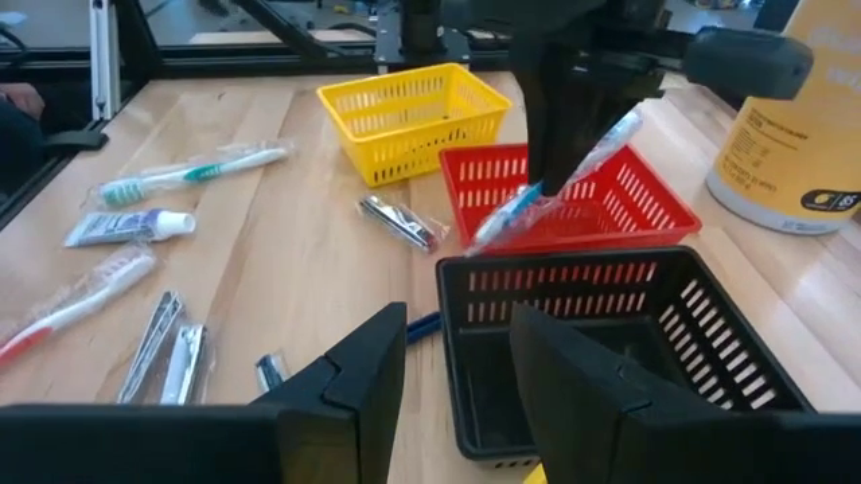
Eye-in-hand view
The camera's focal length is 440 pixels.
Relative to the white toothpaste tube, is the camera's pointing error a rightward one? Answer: yes
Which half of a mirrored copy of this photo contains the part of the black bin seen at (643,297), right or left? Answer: left
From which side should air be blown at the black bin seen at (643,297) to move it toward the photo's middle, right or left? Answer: right
